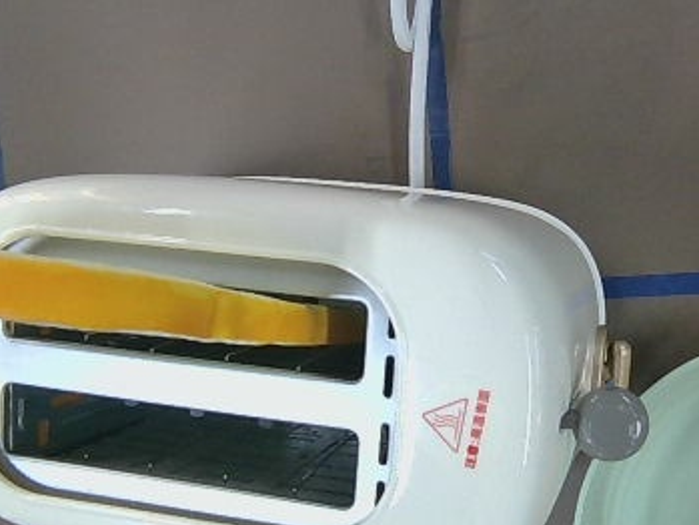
depth at the point at (291, 67): 463 mm
the point at (291, 67) / the point at (23, 337) distance: 194 mm
the point at (495, 463) camera distance: 275 mm
the point at (23, 337)/the point at (189, 101) closer to camera: The point at (23, 337)
distance from camera to the point at (117, 73): 494 mm
